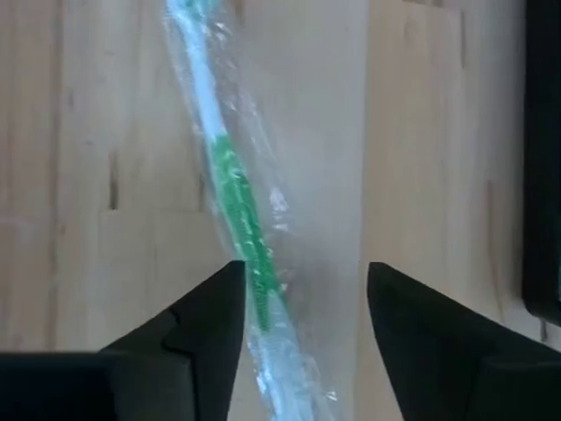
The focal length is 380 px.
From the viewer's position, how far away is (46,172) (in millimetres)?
109

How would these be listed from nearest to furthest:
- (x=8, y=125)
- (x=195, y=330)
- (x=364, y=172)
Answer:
(x=195, y=330)
(x=8, y=125)
(x=364, y=172)

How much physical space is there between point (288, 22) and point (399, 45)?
1.63 inches

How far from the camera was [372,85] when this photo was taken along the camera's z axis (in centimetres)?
13.4

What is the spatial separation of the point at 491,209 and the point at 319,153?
72 millimetres

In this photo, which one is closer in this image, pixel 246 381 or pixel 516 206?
pixel 246 381

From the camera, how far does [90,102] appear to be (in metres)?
0.11

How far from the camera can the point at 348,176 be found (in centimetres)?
13.2

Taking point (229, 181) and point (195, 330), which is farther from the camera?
point (229, 181)

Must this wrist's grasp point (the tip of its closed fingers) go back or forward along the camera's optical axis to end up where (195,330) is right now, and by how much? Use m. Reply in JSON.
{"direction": "back", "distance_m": 0.045}

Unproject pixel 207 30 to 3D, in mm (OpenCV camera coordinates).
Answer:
(-23, -58, 121)

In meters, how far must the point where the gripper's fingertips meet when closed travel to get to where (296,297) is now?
0.02

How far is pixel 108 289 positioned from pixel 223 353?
55 mm

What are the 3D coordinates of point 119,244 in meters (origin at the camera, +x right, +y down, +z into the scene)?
(-0.049, 0.011, 0.114)

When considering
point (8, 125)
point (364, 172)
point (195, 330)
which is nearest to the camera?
point (195, 330)

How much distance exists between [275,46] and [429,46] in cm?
5.8

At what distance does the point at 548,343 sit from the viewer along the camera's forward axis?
0.500ft

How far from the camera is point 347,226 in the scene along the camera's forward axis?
0.433ft

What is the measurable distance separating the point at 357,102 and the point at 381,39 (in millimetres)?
25

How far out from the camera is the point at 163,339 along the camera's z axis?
2.40 inches

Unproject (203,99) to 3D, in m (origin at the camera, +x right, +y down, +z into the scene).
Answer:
(-0.025, -0.035, 0.120)

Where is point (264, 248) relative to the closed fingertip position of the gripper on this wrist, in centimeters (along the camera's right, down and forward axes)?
(-1.3, -0.6, 1.6)

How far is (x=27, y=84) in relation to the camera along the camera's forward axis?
0.355ft

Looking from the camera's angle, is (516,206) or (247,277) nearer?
(247,277)

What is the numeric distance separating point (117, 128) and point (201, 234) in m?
0.04

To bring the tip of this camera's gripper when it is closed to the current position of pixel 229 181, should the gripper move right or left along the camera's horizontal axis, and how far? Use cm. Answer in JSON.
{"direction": "left", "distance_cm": 2.5}

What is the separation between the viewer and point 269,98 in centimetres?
12.5
